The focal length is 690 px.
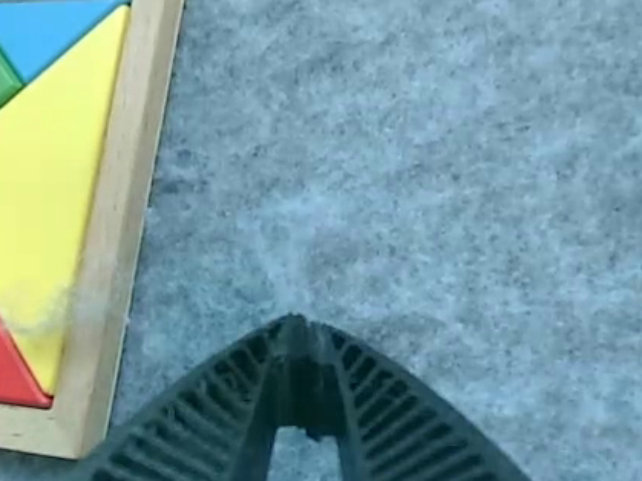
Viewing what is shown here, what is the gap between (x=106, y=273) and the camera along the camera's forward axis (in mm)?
161

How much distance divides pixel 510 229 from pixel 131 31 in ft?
0.345

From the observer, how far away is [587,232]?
0.144 metres

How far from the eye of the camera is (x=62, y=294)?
0.530 feet

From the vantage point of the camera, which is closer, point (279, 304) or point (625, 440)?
point (625, 440)

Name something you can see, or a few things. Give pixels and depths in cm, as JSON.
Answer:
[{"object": "tray", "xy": [144, 190], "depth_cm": 16.9}]

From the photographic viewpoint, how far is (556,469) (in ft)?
0.446

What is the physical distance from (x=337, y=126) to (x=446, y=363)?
0.061 metres

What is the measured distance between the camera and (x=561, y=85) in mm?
152

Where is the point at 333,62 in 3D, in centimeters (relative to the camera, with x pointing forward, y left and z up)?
(16.8, -0.3, 4.4)

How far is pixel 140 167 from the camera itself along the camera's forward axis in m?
0.168

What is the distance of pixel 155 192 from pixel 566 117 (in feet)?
0.325

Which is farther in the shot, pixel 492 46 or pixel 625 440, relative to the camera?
pixel 492 46

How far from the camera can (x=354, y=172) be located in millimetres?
160

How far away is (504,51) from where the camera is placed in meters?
0.158

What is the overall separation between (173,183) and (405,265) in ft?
0.202

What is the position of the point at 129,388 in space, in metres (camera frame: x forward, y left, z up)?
(0.163, 0.044, -0.034)
